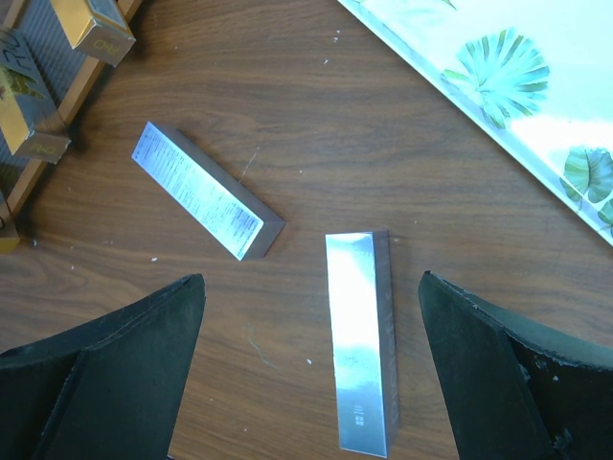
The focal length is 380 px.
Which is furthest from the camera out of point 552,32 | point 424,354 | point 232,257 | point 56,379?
point 232,257

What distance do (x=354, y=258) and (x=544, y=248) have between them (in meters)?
0.14

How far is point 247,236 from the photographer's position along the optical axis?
32.6 centimetres

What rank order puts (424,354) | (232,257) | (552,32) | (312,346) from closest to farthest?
(552,32) < (424,354) < (312,346) < (232,257)

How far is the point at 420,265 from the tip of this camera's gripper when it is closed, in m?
0.18

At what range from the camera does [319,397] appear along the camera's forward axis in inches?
13.68

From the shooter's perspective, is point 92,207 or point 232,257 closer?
point 232,257

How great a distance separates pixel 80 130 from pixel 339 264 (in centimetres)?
39.7

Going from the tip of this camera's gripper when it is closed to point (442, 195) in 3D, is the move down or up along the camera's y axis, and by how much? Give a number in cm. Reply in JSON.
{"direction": "up", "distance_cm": 4.9}

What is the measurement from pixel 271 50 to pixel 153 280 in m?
0.28

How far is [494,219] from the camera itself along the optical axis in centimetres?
27.8

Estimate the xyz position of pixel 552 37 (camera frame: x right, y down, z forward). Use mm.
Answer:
(161, -134, 252)

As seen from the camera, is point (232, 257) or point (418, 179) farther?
point (232, 257)

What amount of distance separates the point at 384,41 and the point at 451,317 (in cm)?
24.3

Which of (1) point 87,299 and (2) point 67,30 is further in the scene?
(1) point 87,299

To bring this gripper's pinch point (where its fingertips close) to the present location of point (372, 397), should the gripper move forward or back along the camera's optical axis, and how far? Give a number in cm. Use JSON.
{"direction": "forward", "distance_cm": 13.0}

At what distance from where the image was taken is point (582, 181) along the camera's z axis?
0.819 ft

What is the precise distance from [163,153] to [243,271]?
13.9 cm

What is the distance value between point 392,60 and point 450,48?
4.6cm

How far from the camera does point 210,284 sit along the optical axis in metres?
0.40

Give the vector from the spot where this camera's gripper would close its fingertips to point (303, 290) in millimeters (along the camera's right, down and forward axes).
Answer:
(-9, 33, 200)

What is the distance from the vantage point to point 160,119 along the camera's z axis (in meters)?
0.41

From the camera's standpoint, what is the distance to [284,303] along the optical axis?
0.36 m

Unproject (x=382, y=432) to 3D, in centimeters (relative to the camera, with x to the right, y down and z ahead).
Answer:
(5.1, 14.6, 27.7)

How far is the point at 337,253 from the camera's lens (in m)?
0.28

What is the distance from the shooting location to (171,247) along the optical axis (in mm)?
416

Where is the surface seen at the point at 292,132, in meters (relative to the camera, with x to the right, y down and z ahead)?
(-0.020, -0.095, 0.345)
